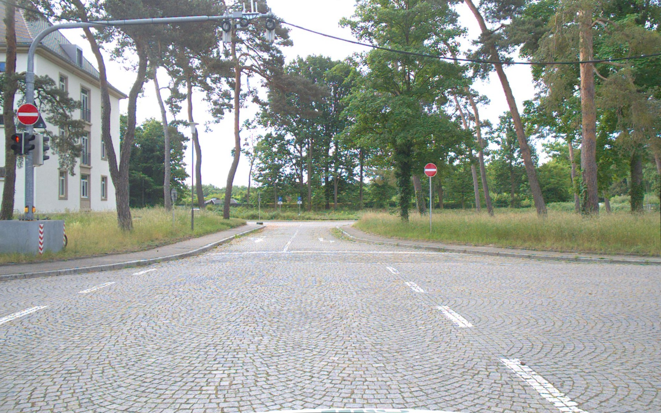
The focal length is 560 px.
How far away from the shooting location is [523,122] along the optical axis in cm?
3215

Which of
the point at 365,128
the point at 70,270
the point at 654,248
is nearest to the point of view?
the point at 70,270

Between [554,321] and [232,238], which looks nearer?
[554,321]

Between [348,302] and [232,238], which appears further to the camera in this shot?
[232,238]

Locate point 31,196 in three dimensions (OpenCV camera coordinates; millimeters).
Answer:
(-20976, -433, 38353)

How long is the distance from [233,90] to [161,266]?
112 feet

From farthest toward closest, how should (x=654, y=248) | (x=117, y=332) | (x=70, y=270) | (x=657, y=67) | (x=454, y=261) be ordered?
(x=657, y=67) → (x=654, y=248) → (x=454, y=261) → (x=70, y=270) → (x=117, y=332)

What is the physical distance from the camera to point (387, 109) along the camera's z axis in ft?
94.9

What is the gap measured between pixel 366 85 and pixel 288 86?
593 inches

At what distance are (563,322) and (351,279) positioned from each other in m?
4.97

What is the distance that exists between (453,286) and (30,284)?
8.54 meters

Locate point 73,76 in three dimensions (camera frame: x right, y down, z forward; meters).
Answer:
(-20.93, -9.64, 44.40)

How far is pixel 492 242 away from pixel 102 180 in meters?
40.8

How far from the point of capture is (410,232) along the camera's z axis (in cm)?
2614

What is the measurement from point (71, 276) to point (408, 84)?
21.5 meters

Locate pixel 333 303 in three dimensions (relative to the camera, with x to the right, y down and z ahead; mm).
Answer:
(-39, 1489, 8687)

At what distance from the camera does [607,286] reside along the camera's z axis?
10598 mm

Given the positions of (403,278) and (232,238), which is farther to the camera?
(232,238)

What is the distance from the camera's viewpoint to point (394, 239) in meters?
25.9

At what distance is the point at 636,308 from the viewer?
8.38 m

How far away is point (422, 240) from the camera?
24.7m

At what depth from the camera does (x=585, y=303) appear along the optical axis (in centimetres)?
875

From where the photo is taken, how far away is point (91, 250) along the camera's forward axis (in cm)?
1714
